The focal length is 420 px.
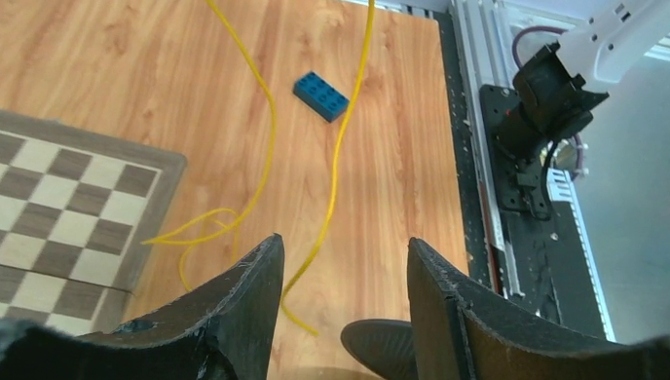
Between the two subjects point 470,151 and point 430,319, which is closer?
point 430,319

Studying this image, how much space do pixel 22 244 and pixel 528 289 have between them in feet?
1.62

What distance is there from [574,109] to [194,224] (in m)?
0.41

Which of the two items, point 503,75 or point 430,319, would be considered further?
point 503,75

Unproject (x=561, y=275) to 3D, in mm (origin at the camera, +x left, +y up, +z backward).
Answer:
(-262, -98, -475)

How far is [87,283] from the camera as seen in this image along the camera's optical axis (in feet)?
1.16

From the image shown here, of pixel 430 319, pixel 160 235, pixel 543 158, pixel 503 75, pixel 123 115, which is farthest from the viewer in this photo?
pixel 503 75

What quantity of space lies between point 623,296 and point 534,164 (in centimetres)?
18.8

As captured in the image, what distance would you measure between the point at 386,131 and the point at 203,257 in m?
0.27

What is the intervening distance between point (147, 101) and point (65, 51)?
11.5 cm

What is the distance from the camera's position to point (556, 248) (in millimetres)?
490

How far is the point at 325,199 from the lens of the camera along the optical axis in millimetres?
468

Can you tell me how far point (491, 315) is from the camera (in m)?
0.08

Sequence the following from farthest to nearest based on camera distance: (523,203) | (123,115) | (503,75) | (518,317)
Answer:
(503,75)
(523,203)
(123,115)
(518,317)

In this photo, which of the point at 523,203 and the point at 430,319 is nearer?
the point at 430,319

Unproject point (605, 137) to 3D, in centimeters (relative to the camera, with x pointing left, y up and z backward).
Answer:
(-39.9, 7.7, -60.5)

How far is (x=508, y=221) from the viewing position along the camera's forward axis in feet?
1.64

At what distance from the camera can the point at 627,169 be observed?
58.4cm

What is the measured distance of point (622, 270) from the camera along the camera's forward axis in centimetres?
49.9

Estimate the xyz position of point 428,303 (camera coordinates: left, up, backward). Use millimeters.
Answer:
(-24, -29, -106)

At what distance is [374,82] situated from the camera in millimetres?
568

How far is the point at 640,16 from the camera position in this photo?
1.196ft

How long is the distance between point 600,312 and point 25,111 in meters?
0.66
